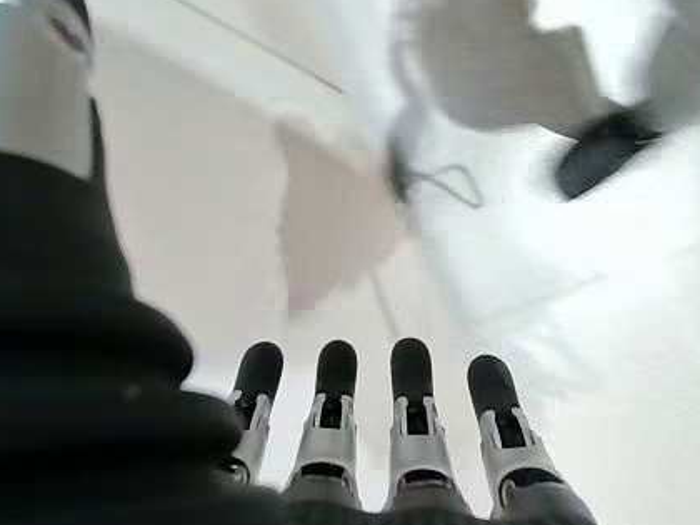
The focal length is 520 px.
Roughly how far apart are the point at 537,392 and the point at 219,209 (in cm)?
48.5

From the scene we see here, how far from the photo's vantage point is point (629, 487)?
1.916 ft

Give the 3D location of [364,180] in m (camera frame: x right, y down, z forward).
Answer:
(0.014, -0.078, 0.501)

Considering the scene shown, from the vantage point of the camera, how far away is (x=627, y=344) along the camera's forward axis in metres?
0.578

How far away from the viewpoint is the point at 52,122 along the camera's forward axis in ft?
0.227

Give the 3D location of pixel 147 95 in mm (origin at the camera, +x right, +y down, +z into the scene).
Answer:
(-85, -70, 223)

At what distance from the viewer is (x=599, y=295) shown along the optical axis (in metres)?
0.581

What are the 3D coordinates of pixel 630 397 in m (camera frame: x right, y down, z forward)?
(0.308, 0.148, 0.581)

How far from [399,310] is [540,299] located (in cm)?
23.9

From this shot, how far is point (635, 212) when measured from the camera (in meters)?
0.566

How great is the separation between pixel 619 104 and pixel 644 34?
70 millimetres

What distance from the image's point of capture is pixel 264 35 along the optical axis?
0.392m

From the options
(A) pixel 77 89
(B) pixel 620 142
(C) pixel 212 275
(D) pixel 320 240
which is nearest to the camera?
(A) pixel 77 89

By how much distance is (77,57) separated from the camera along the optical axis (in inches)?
3.14

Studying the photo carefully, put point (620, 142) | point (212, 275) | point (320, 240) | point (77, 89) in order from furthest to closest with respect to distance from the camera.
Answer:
point (620, 142) → point (320, 240) → point (212, 275) → point (77, 89)

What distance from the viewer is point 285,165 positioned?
1.085 feet

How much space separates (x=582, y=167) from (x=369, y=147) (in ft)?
0.761

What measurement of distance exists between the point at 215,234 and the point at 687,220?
0.532 metres

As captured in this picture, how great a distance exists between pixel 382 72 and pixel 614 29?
0.802 ft

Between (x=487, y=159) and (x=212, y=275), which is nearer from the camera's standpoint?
(x=212, y=275)

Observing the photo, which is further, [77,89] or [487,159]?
[487,159]

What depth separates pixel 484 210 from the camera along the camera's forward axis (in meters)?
0.596
